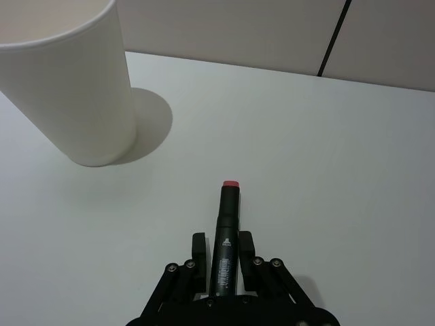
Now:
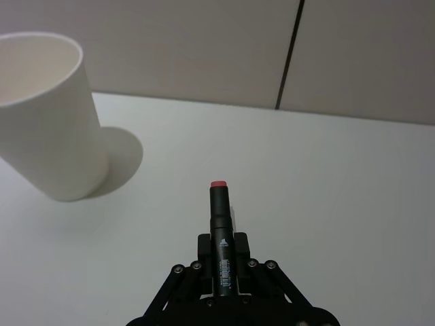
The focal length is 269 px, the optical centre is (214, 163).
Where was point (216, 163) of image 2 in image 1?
[252, 135]
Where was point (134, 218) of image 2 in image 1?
[162, 189]
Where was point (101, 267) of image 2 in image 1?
[127, 240]
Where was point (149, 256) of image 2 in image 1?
[178, 231]
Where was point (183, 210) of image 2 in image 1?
[216, 184]
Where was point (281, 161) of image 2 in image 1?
[324, 137]
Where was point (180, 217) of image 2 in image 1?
[212, 191]
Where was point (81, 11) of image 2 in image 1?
out of view
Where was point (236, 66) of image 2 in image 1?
[280, 26]
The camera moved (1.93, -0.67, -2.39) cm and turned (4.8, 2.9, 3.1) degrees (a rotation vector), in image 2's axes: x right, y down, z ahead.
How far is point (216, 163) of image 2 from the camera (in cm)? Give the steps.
Same point in image 1: (252, 135)
Lens distortion: small
With the camera's turn undone = (252, 135) rotated by (-4.8, -2.9, -3.1) degrees = (237, 156)
Shift in x = 237 - 216 = 21 px
Pixels from centre = 237 - 214 = 23 px
Depth = (focal length * move right - pixels from centre * move ahead) / shift = (269 * 1.93 - 23 * (-2.39)) / 21 = (519.17 - (-54.97)) / 21 = 574.14 / 21 = 27.3 cm
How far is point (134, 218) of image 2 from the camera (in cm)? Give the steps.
Same point in image 1: (162, 189)
Lens distortion: small
With the camera's turn undone = (162, 189) rotated by (-4.8, -2.9, -3.1) degrees = (149, 216)
Shift in x = 149 - 134 = 15 px
Pixels from centre = 149 - 214 = -65 px
Depth = (focal length * move right - pixels from centre * move ahead) / shift = (269 * 1.93 - (-65) * (-2.39)) / 15 = (519.17 - 155.35) / 15 = 363.82 / 15 = 24.3 cm
